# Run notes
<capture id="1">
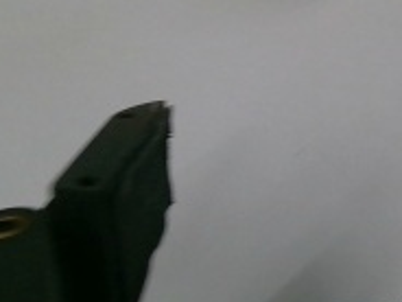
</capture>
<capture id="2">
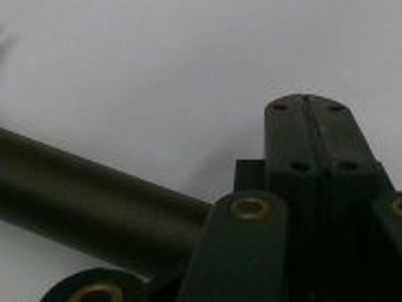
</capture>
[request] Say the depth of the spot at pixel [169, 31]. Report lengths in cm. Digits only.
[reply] 13.3
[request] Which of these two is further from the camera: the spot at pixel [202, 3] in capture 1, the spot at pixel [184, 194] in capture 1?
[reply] spot at pixel [202, 3] in capture 1
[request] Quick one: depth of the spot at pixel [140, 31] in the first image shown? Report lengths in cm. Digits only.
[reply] 21.8
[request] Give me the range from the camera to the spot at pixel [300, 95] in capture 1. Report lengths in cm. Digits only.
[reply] 18.3
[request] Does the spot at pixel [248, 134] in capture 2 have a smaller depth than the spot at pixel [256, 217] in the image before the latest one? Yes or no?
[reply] yes
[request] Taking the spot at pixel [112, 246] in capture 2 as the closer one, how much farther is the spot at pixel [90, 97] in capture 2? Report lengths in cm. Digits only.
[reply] 3.9
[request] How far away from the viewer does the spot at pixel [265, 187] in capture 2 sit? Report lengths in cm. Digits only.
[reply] 8.2
